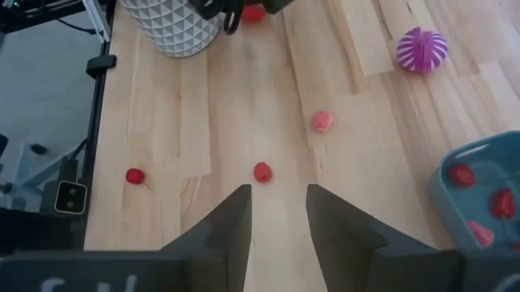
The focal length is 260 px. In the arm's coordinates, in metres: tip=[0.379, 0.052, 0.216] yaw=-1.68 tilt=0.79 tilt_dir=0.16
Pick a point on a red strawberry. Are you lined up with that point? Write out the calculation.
Red strawberry: at (461, 174)
Going straight down, the gripper lands at: (315, 234)
Offset right in the image ≈ 0.161 m
Offset up in the image ≈ 0.058 m
Image right, in the arm's axes = (cos(yaw), sin(yaw)) = (cos(-1.68), sin(-1.68)) = (-0.109, -0.994)
Image up, in the arm's axes = (-sin(yaw), cos(yaw)) = (0.994, -0.109)
Move = offset right · image right + offset up · image up = 0.161 · (-0.109, -0.994) + 0.058 · (0.994, -0.109) = (0.040, -0.166) m
Target = tip + move = (0.379, 0.052) + (0.040, -0.166) = (0.419, -0.114) m
Length of the move = √(0.040² + (-0.166)²) = 0.171 m
Lined up (within 0.02 m)? 0.171 ≥ 0.02, so no
